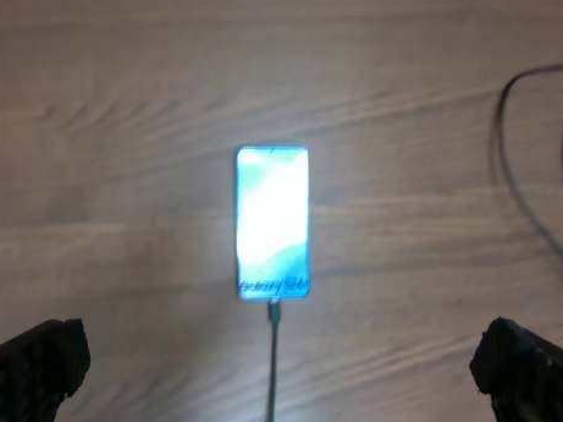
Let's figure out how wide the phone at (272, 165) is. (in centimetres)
7.5
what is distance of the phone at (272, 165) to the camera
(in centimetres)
41.9
